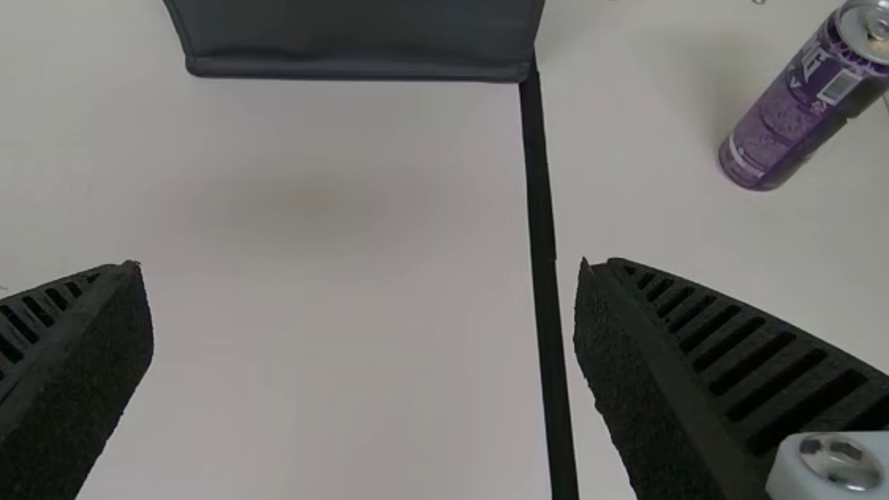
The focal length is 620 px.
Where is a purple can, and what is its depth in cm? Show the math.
Location: (802, 113)
Edges: (789, 61), (848, 121)
Size in the image = sqrt((848 - 789)^2 + (121 - 61)^2) = 84 px
True size ≈ 5.4 cm
Distance = focal length * true size / size in the image = 620 * 5.4 / 84 = 39.9 cm
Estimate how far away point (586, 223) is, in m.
0.482
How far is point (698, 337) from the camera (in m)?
0.088
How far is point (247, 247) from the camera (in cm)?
46.7
